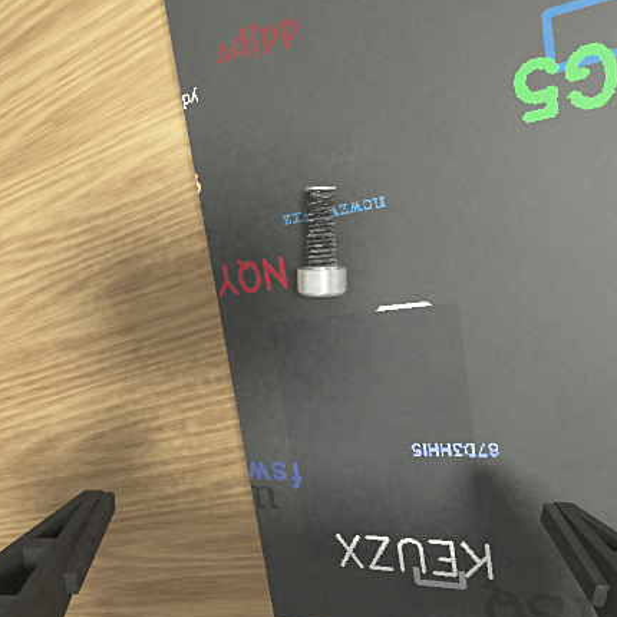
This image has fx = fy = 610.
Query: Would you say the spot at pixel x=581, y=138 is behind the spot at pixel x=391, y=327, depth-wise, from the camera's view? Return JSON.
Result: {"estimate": false}
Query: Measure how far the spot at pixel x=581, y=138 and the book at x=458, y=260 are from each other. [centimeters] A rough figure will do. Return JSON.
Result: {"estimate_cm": 4}
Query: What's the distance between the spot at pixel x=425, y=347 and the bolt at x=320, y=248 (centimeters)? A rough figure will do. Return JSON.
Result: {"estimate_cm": 4}
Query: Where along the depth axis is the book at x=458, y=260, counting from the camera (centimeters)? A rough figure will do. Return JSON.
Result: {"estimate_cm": 15}
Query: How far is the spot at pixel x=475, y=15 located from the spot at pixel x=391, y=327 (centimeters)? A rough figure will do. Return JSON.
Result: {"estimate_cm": 7}
